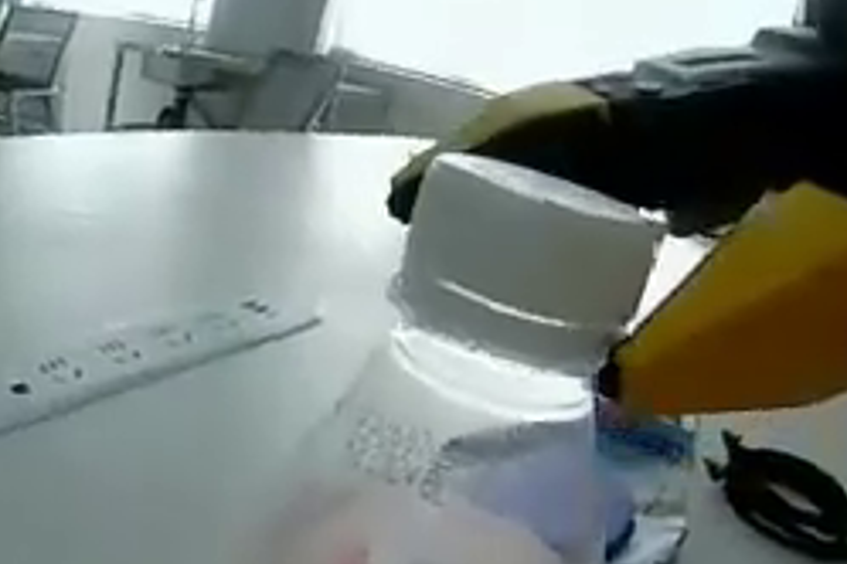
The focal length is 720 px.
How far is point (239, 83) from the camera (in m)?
2.85
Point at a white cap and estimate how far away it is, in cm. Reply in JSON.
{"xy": [528, 263], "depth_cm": 8.1}
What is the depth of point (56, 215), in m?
0.57
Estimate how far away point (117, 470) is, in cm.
29.1
